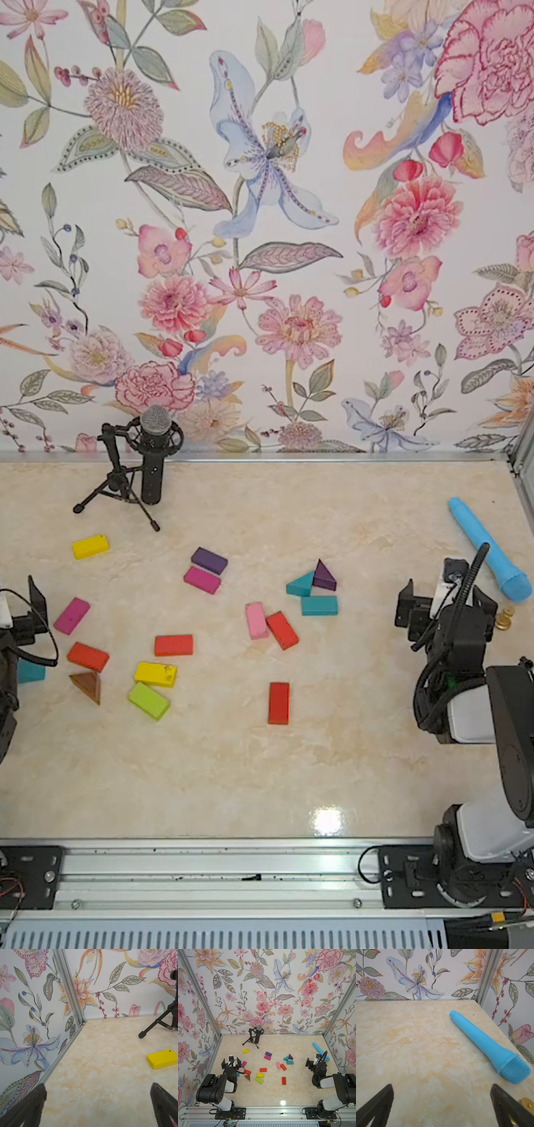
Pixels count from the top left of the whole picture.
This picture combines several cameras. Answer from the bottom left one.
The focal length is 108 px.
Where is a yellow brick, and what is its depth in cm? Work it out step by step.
Location: (163, 1059)
Opposite edges: (148, 1063), (177, 1055)
Size in pixels = sqrt((177 - 148)^2 + (1063 - 1055)^2) = 30 px
Real size ≈ 6.6 cm
Distance from the camera = focal length * real size / size in pixels = 108 * 6.6 / 30 = 23.8 cm
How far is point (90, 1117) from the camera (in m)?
0.194
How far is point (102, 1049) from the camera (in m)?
0.337
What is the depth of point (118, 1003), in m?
0.503
